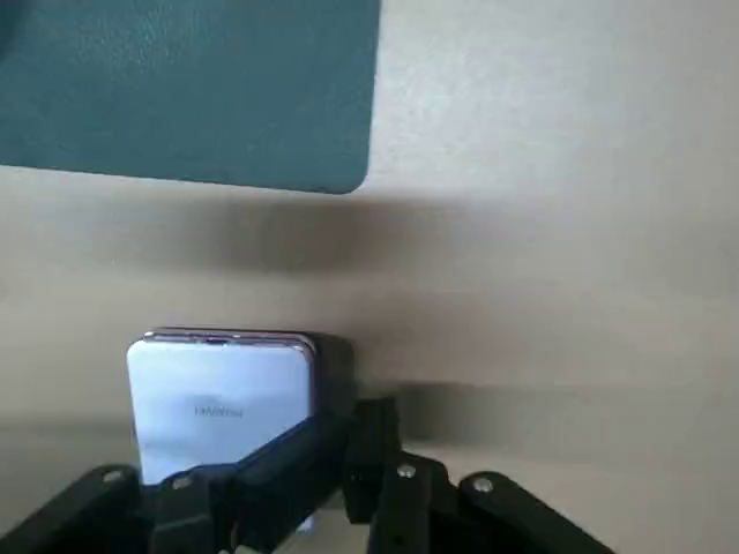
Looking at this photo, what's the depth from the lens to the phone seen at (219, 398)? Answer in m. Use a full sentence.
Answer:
Looking through the camera, the phone seen at (219, 398) is about 0.173 meters away.
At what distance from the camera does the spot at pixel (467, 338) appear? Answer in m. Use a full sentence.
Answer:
The photo places the spot at pixel (467, 338) at a depth of 0.181 meters.
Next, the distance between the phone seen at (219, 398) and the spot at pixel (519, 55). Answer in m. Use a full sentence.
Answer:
The distance of the phone seen at (219, 398) from the spot at pixel (519, 55) is about 0.168 meters.
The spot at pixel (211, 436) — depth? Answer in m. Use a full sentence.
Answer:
Looking through the camera, the spot at pixel (211, 436) is about 0.177 meters away.
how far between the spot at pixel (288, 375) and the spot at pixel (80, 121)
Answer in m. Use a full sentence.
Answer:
The actual distance between the spot at pixel (288, 375) and the spot at pixel (80, 121) is close to 0.122 meters.
